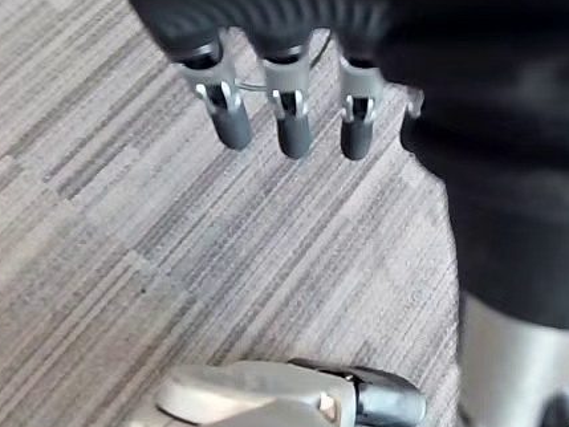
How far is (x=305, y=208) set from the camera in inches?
21.18

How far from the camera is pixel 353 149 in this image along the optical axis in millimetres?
187

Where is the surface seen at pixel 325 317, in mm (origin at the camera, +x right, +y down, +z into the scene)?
(53, 132, 512)

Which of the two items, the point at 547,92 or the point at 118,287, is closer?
the point at 547,92

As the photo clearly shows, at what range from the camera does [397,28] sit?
58 millimetres

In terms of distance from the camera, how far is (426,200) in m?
0.547

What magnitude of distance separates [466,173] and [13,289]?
1.829 feet

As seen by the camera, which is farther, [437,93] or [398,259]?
[398,259]

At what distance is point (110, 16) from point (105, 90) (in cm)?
10.9

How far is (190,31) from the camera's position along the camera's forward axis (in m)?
0.085

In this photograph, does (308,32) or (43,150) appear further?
(43,150)

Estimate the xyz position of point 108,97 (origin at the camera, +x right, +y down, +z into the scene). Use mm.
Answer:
(-219, -148, 549)

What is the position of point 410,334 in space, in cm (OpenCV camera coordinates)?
(16.4, 15.9, 51.1)

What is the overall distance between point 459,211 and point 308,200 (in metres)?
0.475

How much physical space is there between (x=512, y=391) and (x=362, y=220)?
16.93 inches

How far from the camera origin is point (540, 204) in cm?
5.5

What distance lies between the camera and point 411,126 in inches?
2.64

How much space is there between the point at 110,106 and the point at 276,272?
296 millimetres

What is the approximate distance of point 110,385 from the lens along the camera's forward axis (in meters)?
0.490

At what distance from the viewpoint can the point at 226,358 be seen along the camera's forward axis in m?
0.499
